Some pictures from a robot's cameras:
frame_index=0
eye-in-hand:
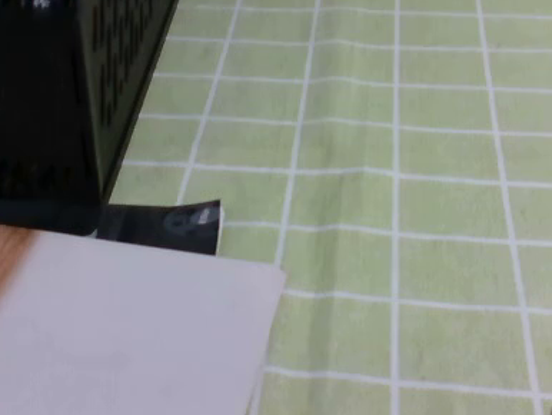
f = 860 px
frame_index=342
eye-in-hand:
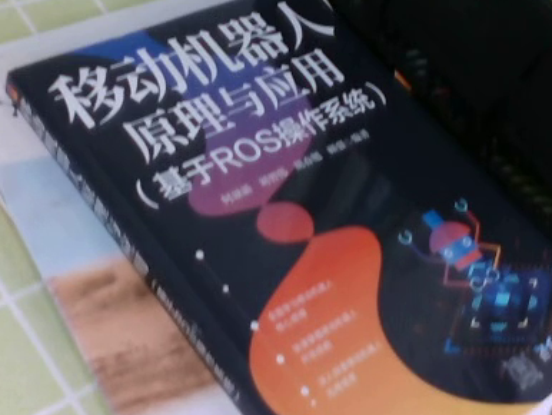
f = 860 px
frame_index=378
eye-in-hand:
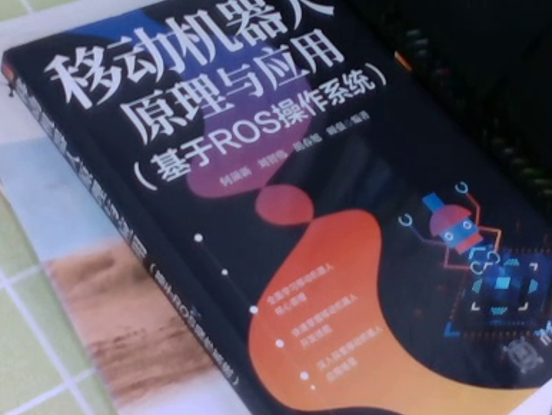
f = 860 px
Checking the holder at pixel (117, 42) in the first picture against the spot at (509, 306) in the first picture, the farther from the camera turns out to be the holder at pixel (117, 42) in the first picture.
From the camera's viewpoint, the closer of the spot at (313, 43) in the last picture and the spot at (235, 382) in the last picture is the spot at (235, 382) in the last picture.
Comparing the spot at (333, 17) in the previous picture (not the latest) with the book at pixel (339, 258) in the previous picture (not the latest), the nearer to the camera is the book at pixel (339, 258) in the previous picture (not the latest).
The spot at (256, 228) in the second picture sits 359 mm from the camera.
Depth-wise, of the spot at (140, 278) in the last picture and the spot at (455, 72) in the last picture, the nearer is the spot at (140, 278) in the last picture.
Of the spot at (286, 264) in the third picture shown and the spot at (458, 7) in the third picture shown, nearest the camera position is the spot at (286, 264) in the third picture shown.
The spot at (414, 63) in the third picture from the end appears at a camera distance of 465 mm.
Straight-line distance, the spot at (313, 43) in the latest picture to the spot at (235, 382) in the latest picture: 184 mm.
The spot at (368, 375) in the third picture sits 327 mm from the camera.
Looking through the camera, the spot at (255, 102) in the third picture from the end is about 439 mm away.
